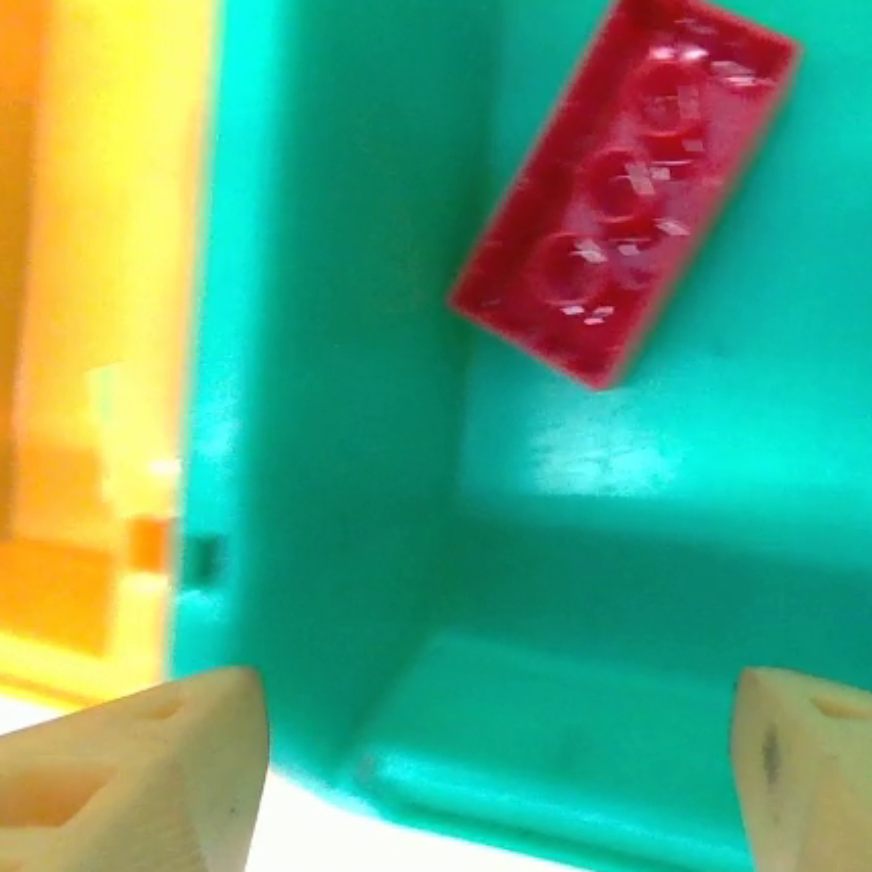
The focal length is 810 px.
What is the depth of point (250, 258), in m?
0.094
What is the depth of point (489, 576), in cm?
16.5
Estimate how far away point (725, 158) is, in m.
0.130
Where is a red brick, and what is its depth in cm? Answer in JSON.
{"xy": [627, 182], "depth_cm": 13.5}
